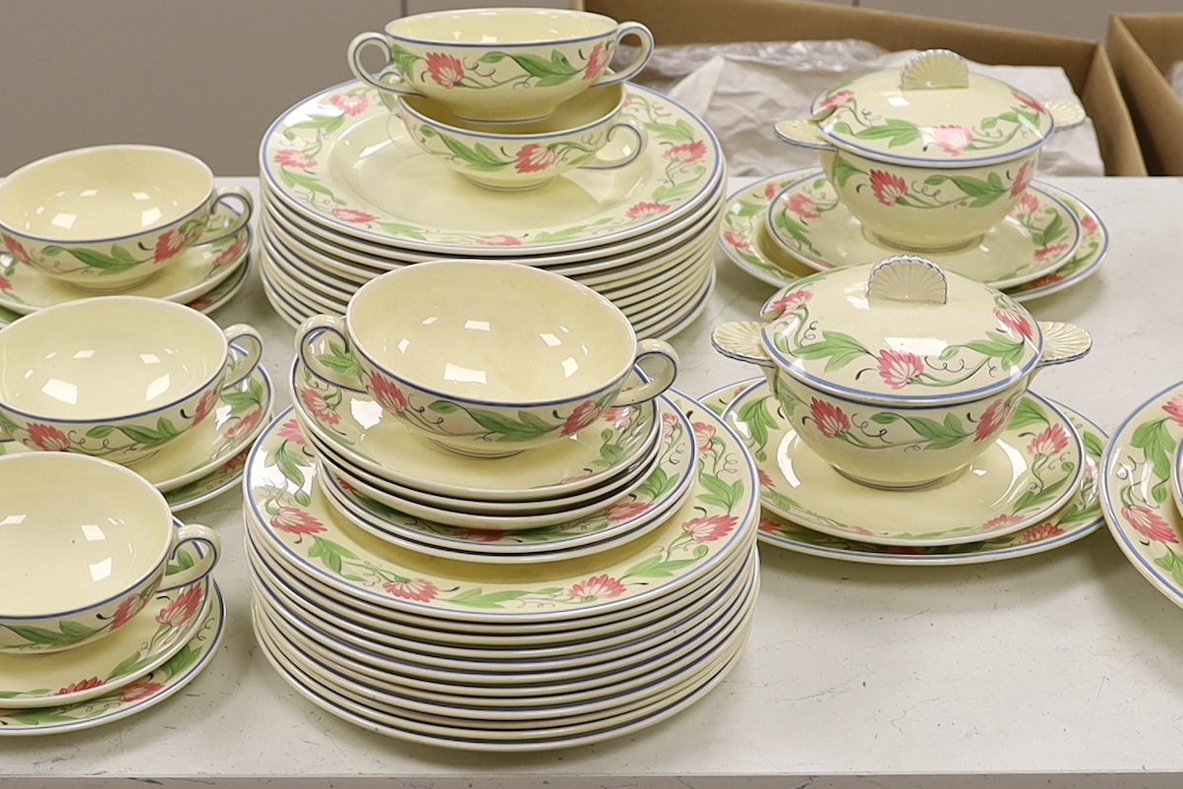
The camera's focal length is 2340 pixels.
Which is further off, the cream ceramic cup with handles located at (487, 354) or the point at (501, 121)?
the point at (501, 121)

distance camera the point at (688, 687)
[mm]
1053 mm

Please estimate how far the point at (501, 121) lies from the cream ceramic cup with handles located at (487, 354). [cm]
22.9 cm

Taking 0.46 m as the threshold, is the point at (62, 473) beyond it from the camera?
yep

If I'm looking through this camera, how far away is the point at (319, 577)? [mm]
1028 mm

